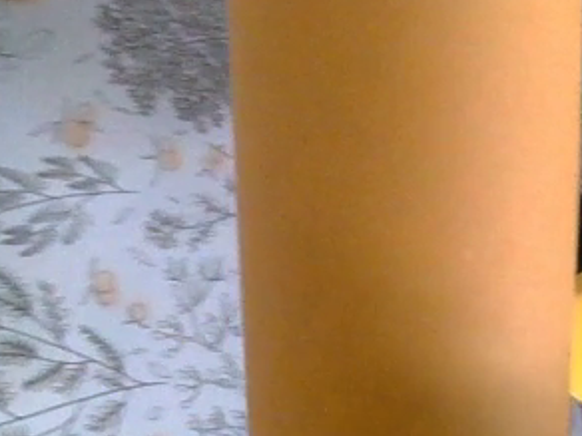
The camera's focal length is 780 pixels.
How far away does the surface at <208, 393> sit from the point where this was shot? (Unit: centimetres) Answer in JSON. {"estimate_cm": 35.0}
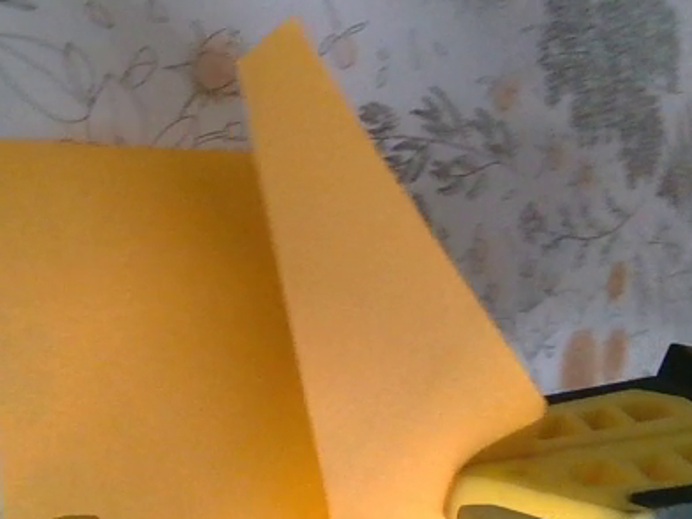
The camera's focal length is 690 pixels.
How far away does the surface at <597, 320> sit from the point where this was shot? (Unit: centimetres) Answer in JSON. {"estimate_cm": 35.4}
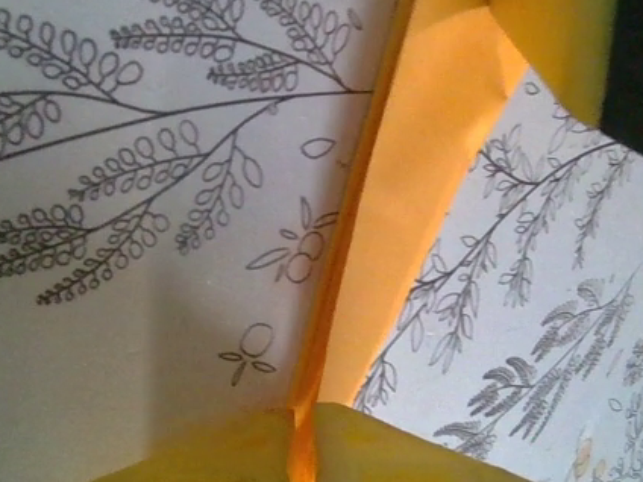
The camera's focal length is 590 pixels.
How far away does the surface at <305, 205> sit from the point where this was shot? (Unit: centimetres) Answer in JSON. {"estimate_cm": 9.1}
